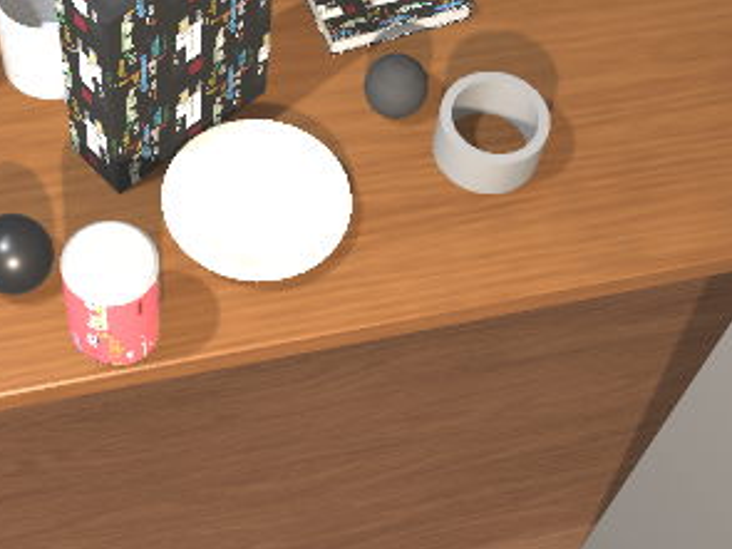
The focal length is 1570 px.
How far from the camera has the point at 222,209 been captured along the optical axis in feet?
4.397

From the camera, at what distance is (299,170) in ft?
4.471

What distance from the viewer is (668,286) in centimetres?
214.1

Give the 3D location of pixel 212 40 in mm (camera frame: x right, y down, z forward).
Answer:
(-124, -187, 1273)

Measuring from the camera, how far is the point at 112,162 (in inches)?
51.40

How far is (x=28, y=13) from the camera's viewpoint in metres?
1.398

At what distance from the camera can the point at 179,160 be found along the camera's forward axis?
4.401 feet

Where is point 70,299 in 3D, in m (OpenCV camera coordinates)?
(-0.224, 0.019, 1.190)

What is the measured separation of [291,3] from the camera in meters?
1.460

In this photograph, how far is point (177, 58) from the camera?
1.252m

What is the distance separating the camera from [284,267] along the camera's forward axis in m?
1.306
